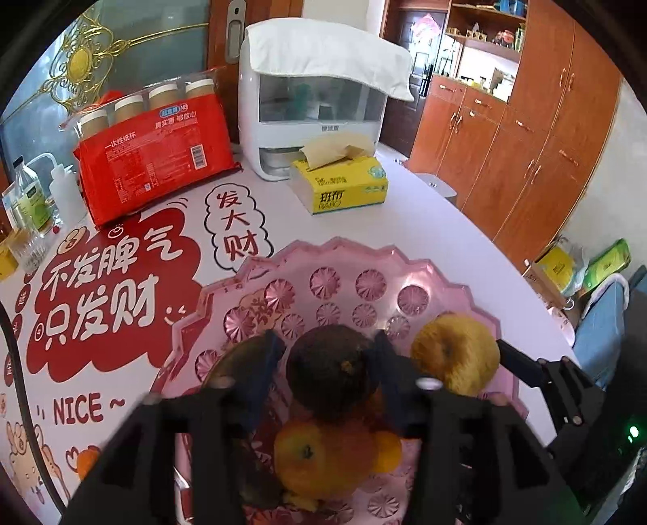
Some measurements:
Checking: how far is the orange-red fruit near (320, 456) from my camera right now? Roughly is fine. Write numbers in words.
Eleven centimetres
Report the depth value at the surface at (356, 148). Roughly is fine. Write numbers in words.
Thirty-six centimetres
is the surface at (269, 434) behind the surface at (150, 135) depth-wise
Nope
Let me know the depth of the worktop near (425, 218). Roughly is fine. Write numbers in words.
Forty centimetres
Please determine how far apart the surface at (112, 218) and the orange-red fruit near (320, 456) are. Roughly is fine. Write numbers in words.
Forty-three centimetres
